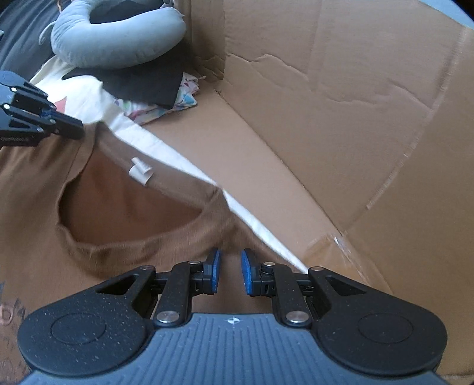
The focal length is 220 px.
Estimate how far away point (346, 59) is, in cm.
12.1
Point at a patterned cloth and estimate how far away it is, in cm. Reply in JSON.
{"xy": [154, 110], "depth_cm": 30.1}
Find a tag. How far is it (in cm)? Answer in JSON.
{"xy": [141, 173], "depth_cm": 19.9}
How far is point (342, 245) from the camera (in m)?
0.194
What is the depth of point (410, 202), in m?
0.113
